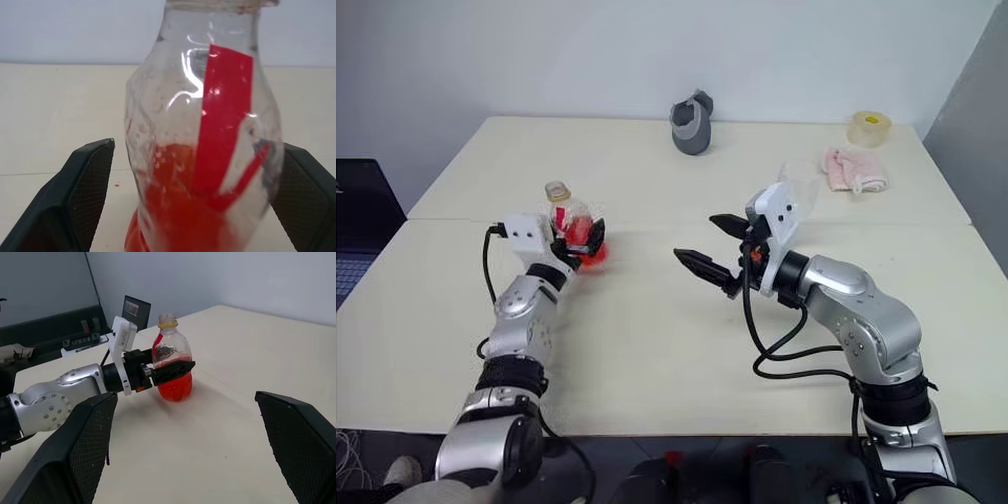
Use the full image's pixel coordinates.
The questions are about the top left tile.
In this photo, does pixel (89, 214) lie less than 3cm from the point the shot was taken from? no
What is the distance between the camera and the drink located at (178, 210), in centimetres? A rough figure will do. around 6cm
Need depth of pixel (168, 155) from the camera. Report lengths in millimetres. around 70mm
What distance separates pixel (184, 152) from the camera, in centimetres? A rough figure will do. around 7cm
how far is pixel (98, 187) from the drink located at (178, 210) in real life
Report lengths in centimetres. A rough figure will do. around 3cm
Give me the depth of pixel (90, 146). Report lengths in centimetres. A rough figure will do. around 8cm
